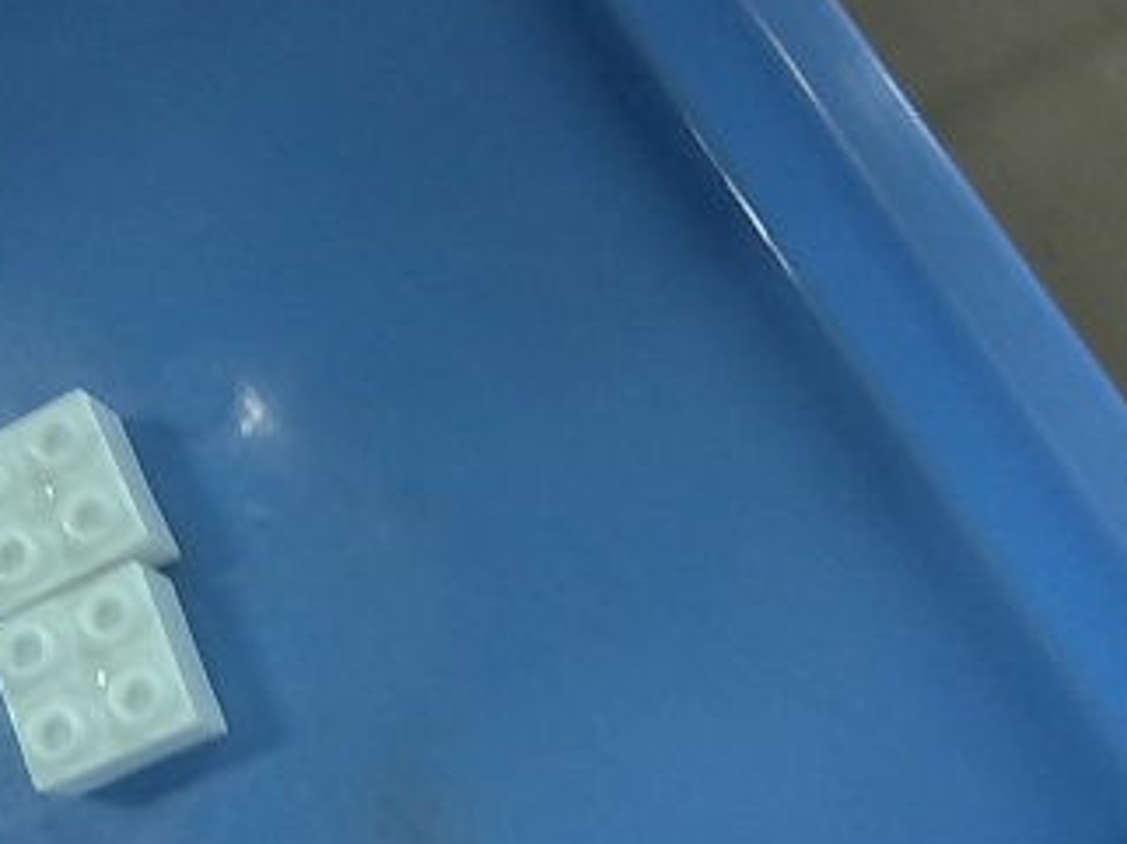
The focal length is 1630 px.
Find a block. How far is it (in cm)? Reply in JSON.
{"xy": [96, 667], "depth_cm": 28.8}
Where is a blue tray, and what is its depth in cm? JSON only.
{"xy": [782, 772], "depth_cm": 28.3}
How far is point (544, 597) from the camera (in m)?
0.296
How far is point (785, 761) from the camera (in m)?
0.283
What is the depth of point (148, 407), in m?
0.317
